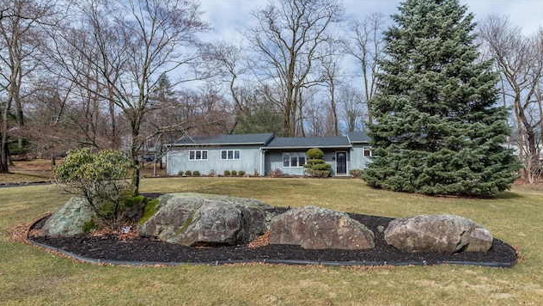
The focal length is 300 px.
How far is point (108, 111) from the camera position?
28.9 feet

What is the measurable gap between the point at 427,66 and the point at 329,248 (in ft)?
35.3

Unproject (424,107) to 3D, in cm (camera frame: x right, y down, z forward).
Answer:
(624, -187, 1235)

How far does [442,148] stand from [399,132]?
67.6 inches

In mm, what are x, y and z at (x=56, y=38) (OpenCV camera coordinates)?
(-5356, -2854, 7533)

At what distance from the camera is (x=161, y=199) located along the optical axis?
6.67 m

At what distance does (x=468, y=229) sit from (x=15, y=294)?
637 cm

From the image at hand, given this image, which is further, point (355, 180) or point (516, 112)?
point (516, 112)

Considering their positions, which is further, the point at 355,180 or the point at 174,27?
the point at 355,180

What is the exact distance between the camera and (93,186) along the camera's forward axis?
235 inches

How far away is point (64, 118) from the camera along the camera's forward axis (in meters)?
9.22

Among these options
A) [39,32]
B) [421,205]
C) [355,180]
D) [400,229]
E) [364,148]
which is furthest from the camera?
[364,148]

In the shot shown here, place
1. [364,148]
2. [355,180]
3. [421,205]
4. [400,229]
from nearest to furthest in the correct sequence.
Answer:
[400,229], [421,205], [355,180], [364,148]

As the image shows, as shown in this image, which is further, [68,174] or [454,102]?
[454,102]

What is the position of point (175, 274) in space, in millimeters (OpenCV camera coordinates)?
(-1288, 1636, 4074)

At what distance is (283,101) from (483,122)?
23547mm

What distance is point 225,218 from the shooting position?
5541 mm

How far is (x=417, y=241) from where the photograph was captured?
4971mm

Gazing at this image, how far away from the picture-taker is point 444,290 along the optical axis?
3.57 m

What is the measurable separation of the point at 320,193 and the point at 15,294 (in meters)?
10.1

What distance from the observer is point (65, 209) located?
6507 millimetres

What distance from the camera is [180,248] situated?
202 inches

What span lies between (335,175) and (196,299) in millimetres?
20205
